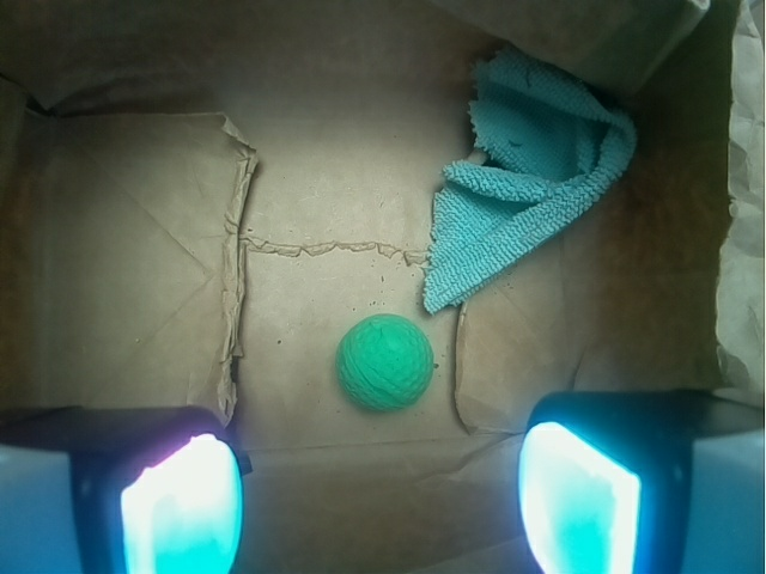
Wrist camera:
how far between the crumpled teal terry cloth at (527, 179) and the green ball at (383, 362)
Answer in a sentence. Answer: Between the crumpled teal terry cloth and the green ball, the distance is 0.097 metres.
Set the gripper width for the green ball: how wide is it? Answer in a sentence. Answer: The span of the green ball from edge to edge is 0.041 metres.
